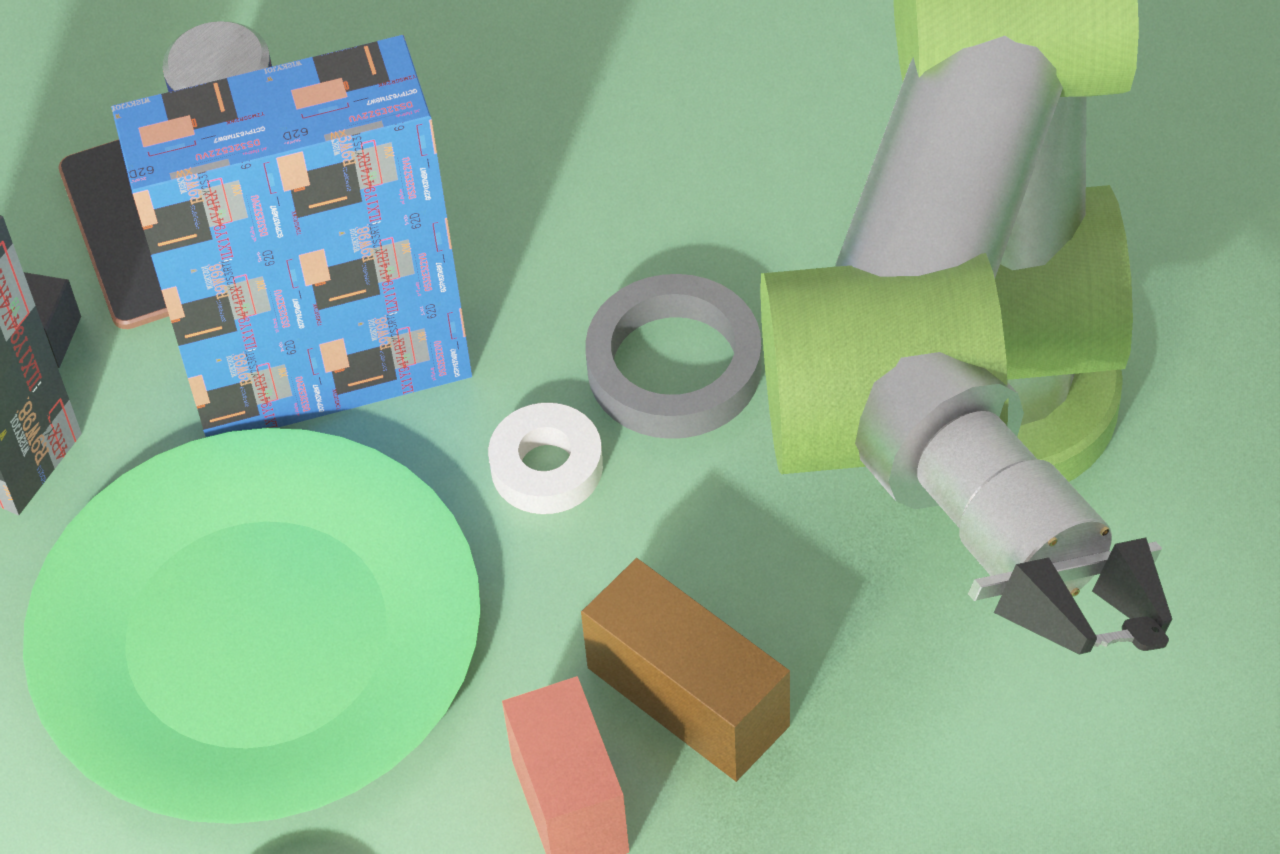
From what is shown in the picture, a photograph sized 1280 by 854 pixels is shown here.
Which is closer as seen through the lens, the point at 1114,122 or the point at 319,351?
the point at 319,351

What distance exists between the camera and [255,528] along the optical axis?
5.573 ft

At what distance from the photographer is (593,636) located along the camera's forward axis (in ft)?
5.24

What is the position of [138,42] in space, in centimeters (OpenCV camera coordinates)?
(-33.9, -26.0, 193.0)

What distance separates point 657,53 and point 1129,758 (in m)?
0.59

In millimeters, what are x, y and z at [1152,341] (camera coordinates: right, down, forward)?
(315, -52, 1753)

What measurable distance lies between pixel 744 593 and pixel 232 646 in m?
0.30

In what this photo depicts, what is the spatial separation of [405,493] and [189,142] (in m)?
0.26

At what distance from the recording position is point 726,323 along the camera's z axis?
1.75 m

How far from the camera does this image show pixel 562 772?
152.4 centimetres

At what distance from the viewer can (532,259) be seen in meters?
1.81

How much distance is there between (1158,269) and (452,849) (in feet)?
1.90

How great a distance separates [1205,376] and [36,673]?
0.72 metres

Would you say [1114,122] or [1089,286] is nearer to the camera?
[1089,286]

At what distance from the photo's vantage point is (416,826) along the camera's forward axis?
1.59 m

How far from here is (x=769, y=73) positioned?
189.0 centimetres

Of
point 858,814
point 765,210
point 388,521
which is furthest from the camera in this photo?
point 765,210

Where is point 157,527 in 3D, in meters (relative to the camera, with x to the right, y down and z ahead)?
(-0.287, 0.060, 1.695)

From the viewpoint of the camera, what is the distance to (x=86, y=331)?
179.3 centimetres

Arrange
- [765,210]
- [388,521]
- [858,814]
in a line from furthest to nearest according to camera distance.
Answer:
1. [765,210]
2. [388,521]
3. [858,814]

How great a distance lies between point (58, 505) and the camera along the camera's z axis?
171.9 cm

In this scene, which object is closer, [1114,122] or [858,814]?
[858,814]

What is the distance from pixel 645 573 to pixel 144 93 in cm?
54.5
